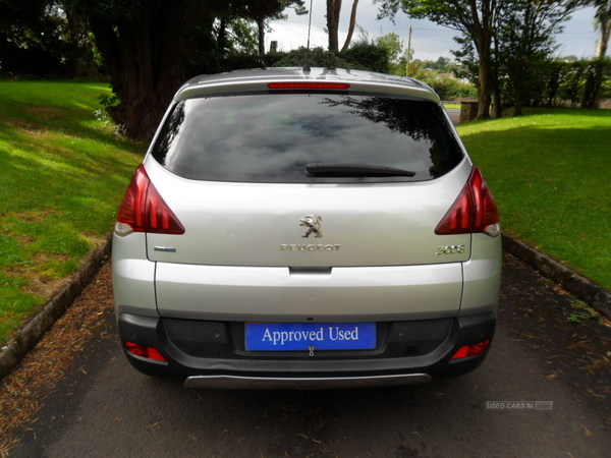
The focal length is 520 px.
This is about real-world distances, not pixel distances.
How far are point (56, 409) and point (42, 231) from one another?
3.24 m

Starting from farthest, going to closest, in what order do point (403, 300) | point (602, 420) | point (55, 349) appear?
point (55, 349) > point (602, 420) > point (403, 300)

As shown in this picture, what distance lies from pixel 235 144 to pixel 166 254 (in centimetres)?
63

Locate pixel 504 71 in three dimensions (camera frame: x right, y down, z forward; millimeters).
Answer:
(8279, -6543, 21703)

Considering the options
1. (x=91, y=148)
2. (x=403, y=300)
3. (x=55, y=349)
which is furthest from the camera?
(x=91, y=148)

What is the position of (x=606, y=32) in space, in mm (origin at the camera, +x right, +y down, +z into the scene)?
(14829, -9710, 25719)

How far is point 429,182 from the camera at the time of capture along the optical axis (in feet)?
8.21

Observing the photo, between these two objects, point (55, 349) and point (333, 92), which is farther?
point (55, 349)

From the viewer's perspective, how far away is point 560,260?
5219 mm

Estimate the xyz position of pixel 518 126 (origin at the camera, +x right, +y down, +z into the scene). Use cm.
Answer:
(659, -316, 1612)

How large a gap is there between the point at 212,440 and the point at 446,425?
1236 mm

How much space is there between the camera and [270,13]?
56.0 feet

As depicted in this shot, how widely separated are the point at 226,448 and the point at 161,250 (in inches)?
41.2

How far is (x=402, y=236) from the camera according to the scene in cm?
240

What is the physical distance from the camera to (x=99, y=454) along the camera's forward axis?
255 centimetres

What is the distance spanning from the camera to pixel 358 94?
274 cm

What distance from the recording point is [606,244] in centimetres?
552

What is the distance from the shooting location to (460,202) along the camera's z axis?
250 centimetres

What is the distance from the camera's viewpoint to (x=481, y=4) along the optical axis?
2216 centimetres

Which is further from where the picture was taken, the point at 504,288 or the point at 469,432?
the point at 504,288

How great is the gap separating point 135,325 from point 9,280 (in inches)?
98.4

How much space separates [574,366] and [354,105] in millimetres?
2288

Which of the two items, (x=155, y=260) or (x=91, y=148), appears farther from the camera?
(x=91, y=148)
